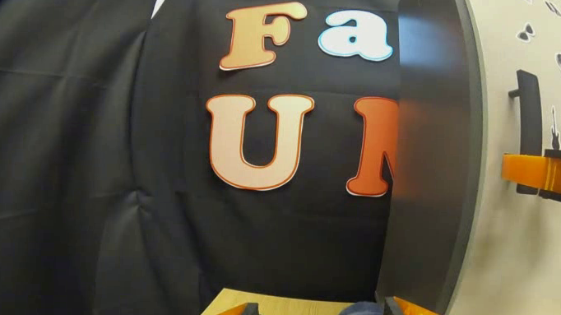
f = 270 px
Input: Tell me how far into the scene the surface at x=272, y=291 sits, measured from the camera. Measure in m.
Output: 0.771 m
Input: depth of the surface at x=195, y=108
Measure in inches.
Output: 33.4 in
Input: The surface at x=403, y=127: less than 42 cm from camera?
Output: Nope
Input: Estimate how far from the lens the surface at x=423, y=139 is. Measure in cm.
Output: 40.2 cm
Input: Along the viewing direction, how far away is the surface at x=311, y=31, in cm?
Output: 78.8 cm
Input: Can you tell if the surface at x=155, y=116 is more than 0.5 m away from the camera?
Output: Yep
